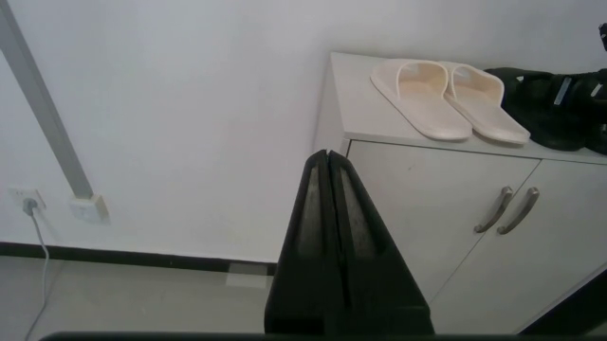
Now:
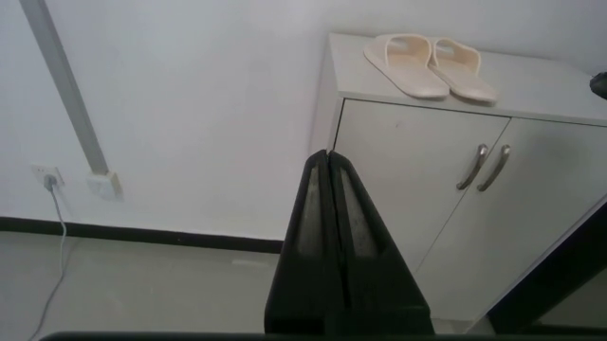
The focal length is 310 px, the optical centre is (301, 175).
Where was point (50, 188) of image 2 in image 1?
[30, 212]
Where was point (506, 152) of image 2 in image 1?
[534, 194]
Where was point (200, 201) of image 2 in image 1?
[192, 224]
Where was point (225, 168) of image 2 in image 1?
[218, 191]
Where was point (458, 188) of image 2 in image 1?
[476, 230]
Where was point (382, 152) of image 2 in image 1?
[393, 195]
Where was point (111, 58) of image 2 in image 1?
[91, 77]
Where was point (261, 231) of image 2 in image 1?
[257, 254]
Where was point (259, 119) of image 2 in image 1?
[254, 142]
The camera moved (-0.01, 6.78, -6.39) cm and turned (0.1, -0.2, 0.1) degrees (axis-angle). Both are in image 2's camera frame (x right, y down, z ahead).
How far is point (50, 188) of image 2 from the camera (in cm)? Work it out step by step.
Same point in image 1: (30, 212)
Lens distortion: small
Corrected for the turn = (30, 212) rotated by (-0.1, 0.2, -0.1) degrees = (32, 213)
Disparity in y = 213 - 188 = 25 px
Pixels from centre = 213 - 175 = 38 px
Depth = (focal length * move down - pixels from centre * move ahead) / disparity = (310 * 6.78 - 38 * (-6.39)) / 25 = (2101.8 - (-242.82)) / 25 = 2344.62 / 25 = 93.8 cm
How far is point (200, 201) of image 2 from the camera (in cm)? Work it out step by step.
Same point in image 1: (192, 224)
Lens distortion: small
Corrected for the turn = (192, 224) rotated by (-0.1, 0.2, -0.1) degrees = (193, 225)
Disparity in y = 225 - 201 = 24 px
Pixels from centre = 225 - 175 = 50 px
Depth = (focal length * move down - pixels from centre * move ahead) / disparity = (310 * 6.78 - 50 * (-6.39)) / 24 = (2101.8 - (-319.5)) / 24 = 2421.3 / 24 = 100.9 cm
